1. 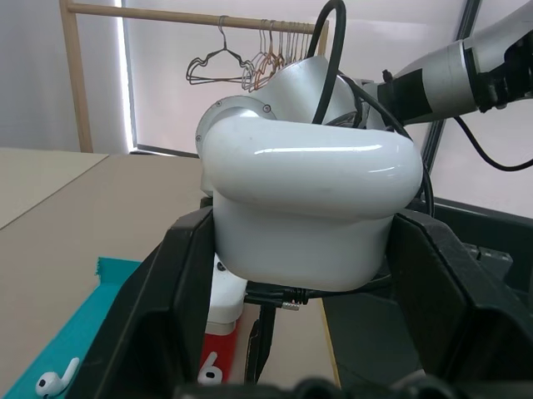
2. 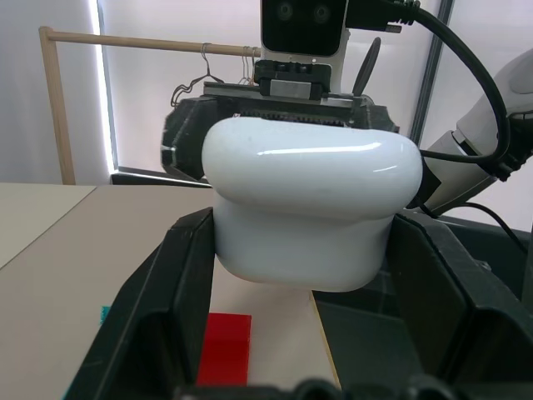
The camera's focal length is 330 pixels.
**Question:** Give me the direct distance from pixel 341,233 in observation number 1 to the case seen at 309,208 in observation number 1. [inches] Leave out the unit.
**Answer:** 0.6

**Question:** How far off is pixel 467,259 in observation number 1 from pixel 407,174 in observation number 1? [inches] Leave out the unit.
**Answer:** 0.9

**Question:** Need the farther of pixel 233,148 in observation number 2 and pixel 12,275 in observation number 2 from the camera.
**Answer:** pixel 12,275 in observation number 2

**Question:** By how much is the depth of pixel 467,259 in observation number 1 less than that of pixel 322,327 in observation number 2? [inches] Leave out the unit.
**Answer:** 10.8

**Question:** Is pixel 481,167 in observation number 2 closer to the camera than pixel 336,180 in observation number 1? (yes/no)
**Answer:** no

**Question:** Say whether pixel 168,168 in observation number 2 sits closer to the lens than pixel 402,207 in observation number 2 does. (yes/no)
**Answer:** no

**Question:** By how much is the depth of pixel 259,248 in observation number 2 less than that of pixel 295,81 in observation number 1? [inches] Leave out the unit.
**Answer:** 4.9

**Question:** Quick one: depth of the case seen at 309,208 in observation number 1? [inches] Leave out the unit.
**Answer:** 3.2

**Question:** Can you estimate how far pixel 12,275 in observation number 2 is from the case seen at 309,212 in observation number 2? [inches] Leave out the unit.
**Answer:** 18.0

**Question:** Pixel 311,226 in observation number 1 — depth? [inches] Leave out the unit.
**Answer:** 3.5

